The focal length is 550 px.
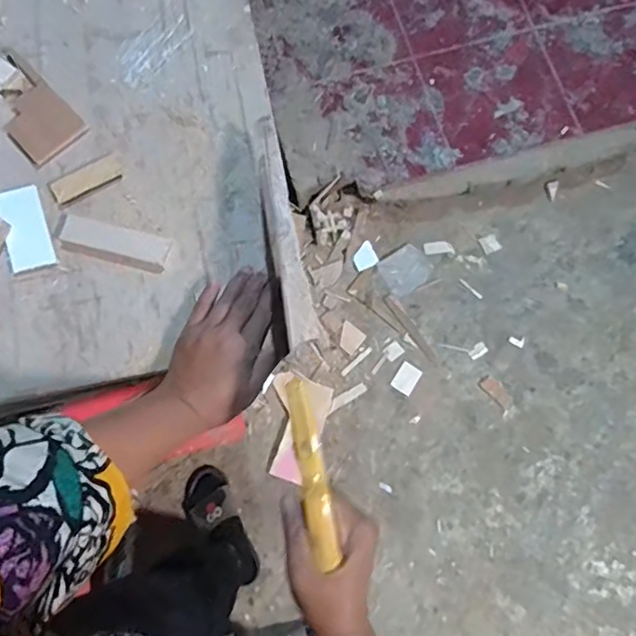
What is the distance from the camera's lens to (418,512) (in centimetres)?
115.9

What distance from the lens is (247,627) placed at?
1105mm

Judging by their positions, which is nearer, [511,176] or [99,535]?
[99,535]

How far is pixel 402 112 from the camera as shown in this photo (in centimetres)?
124.7

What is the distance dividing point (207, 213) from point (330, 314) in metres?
0.69

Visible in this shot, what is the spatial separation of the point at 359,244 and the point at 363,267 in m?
0.05

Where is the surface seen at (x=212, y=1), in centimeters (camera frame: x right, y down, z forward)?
(-11.9, -35.7, 62.6)

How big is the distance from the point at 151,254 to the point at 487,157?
0.89 metres

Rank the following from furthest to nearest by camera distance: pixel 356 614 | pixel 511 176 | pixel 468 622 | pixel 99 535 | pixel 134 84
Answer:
pixel 511 176, pixel 468 622, pixel 134 84, pixel 356 614, pixel 99 535

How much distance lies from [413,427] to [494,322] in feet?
0.98

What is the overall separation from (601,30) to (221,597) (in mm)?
1455

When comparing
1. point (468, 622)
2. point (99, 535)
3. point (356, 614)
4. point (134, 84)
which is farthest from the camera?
point (468, 622)

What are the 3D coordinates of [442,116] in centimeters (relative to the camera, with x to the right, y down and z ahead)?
(27.7, -44.9, 123.9)

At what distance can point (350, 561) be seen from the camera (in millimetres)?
403

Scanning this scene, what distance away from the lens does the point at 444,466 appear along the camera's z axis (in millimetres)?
1177

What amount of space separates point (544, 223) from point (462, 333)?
329 mm

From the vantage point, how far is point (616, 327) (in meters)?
1.22

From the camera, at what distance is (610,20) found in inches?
50.24

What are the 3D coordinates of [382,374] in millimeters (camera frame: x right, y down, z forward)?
(144, 126, 1230)

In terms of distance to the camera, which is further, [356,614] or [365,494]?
[365,494]

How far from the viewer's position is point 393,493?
1171 mm

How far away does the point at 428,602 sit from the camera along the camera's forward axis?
111.6cm
